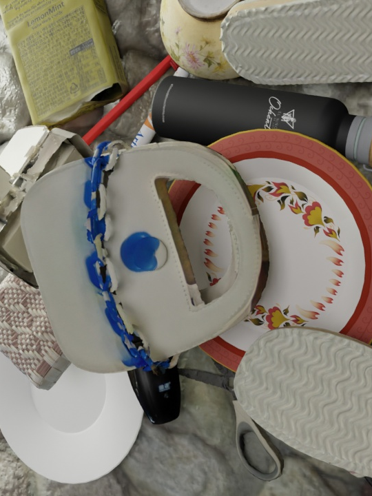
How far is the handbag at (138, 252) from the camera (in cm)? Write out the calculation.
Opposite edges: (25, 250), (265, 250)
True size: about 20.6 cm
Size in the image = 265 - 25 = 240 px
Focal length: about 630 px
Depth = focal length * true size / size in the image = 630 * 20.6 / 240 = 54.1 cm
